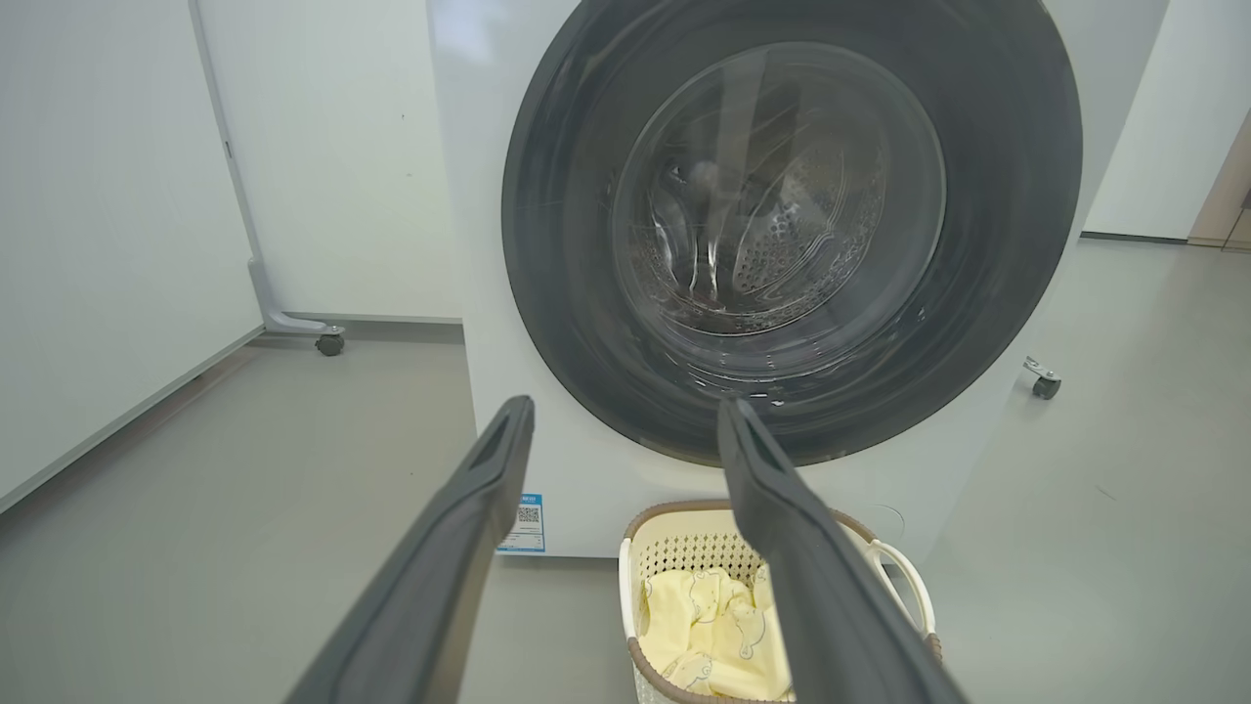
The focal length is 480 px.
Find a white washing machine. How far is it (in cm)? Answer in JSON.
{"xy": [775, 182], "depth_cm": 45.6}
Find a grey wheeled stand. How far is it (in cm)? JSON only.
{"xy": [1049, 379], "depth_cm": 108.2}
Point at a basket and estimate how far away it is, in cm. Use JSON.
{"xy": [684, 536], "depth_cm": 57.6}
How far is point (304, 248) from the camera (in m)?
1.09
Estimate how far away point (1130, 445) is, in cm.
93.1
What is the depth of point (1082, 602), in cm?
61.4
